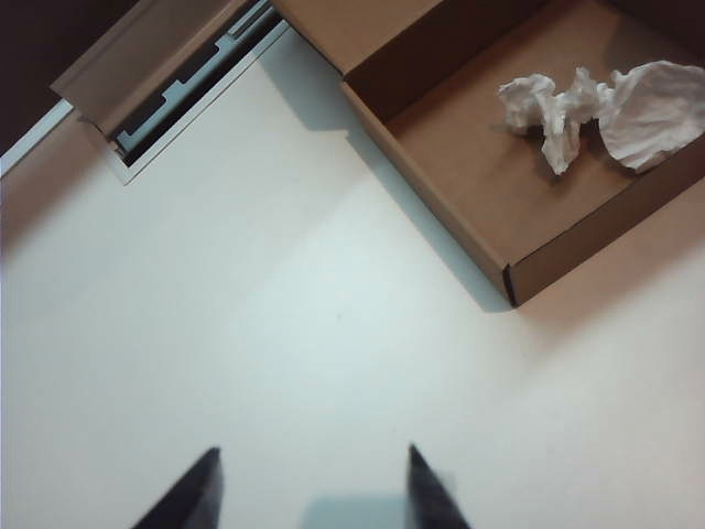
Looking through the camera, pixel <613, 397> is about 27.2 cm away.
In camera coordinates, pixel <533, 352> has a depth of 29.4 cm.
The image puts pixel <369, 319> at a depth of 33.6 cm.
